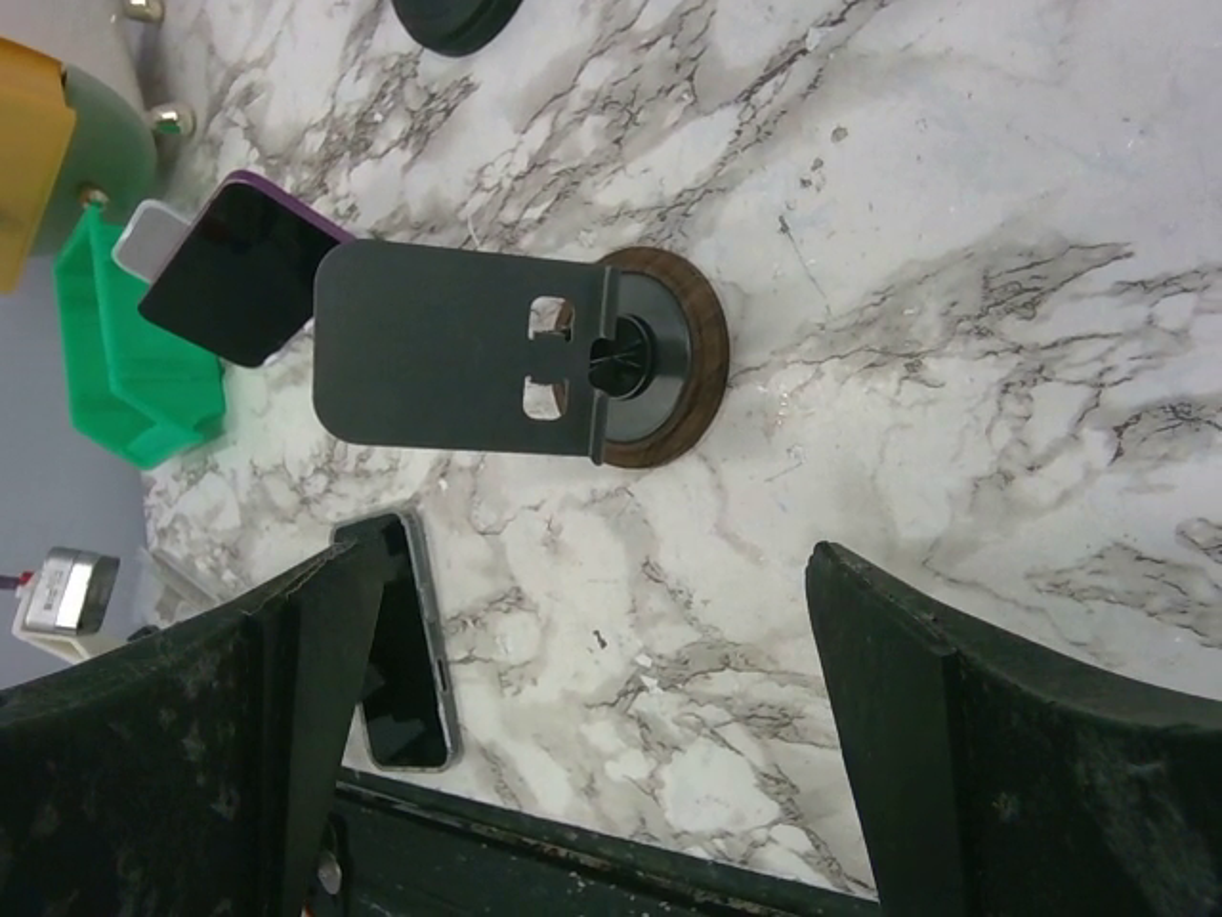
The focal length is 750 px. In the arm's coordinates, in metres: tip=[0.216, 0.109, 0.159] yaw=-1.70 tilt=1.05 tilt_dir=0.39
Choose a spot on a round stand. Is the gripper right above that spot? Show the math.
Round stand: at (663, 371)
Where the gripper would land: (879, 511)
Error right in the picture ≈ -0.083 m
Error up in the picture ≈ 0.054 m
Picture right, in the arm's axes = (cos(yaw), sin(yaw)) = (cos(-1.70), sin(-1.70)) = (-0.129, -0.992)
Picture up, in the arm's axes = (-sin(yaw), cos(yaw)) = (0.992, -0.129)
Move = error right × picture right + error up × picture up = -0.083 × (-0.129, -0.992) + 0.054 × (0.992, -0.129) = (0.064, 0.075) m
Target = tip + move = (0.216, 0.109) + (0.064, 0.075) = (0.280, 0.184) m
Length of the move = √(0.064² + 0.075²) = 0.099 m
Lined up (within 0.02 m)? 0.099 ≥ 0.02, so no
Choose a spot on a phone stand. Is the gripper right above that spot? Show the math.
Phone stand: at (440, 342)
Where the gripper would land: (879, 511)
Error right in the picture ≈ -0.108 m
Error up in the picture ≈ 0.060 m
Picture right, in the arm's axes = (cos(yaw), sin(yaw)) = (cos(-1.70), sin(-1.70)) = (-0.129, -0.992)
Picture up, in the arm's axes = (-sin(yaw), cos(yaw)) = (0.992, -0.129)
Move = error right × picture right + error up × picture up = -0.108 × (-0.129, -0.992) + 0.060 × (0.992, -0.129) = (0.073, 0.099) m
Target = tip + move = (0.216, 0.109) + (0.073, 0.099) = (0.289, 0.208) m
Length of the move = √(0.073² + 0.099²) = 0.123 m
Lined up (within 0.02 m)? 0.123 ≥ 0.02, so no
